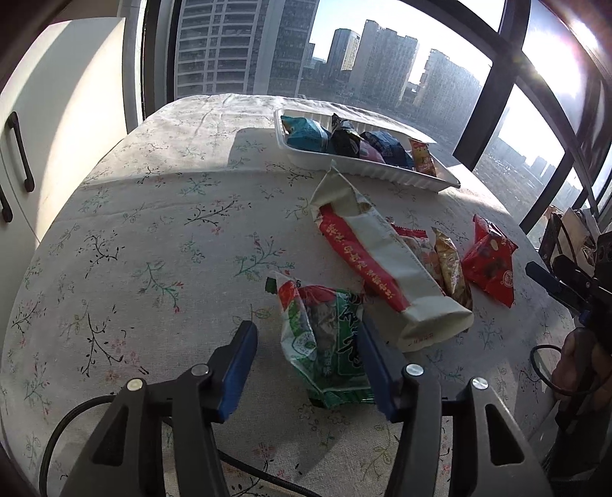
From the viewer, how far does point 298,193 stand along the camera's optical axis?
0.227 metres

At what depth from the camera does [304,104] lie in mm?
507

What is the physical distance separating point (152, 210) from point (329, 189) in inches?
6.27

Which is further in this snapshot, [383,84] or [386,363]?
[383,84]

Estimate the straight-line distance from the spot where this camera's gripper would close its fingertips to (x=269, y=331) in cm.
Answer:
2.3

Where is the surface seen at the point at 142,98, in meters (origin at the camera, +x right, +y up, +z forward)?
(-0.452, 0.457, 0.402)

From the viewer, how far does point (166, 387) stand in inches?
2.40

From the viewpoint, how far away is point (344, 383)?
0.322 feet

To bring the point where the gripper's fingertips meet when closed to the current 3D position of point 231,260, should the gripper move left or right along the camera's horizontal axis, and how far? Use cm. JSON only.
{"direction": "left", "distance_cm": 5.3}

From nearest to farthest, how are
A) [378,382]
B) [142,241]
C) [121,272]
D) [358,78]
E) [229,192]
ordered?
[378,382]
[121,272]
[142,241]
[229,192]
[358,78]

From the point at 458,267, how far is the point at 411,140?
30.1 cm

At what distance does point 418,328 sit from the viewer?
0.117m

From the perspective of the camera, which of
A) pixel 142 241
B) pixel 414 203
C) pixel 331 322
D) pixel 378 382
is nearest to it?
pixel 378 382

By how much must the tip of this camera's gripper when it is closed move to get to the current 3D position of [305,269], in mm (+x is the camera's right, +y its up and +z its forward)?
(-1, 31, 38)

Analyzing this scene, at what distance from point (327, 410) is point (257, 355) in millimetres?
49

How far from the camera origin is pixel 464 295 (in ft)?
0.499

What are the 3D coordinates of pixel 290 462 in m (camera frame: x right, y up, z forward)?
(-0.009, -0.100, 0.087)

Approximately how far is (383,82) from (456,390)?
2.691ft

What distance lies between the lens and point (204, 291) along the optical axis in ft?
0.463

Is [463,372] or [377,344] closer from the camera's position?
[377,344]

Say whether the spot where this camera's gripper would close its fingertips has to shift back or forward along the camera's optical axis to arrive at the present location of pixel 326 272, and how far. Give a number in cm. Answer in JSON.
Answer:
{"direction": "forward", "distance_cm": 4.0}

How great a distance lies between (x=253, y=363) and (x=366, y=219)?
12.9 cm

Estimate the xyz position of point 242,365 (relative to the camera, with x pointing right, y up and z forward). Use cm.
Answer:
(-2.5, -4.0, 8.3)

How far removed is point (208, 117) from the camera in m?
0.355

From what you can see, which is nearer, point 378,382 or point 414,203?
point 378,382

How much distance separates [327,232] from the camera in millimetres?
172

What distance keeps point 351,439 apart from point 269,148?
0.322 metres
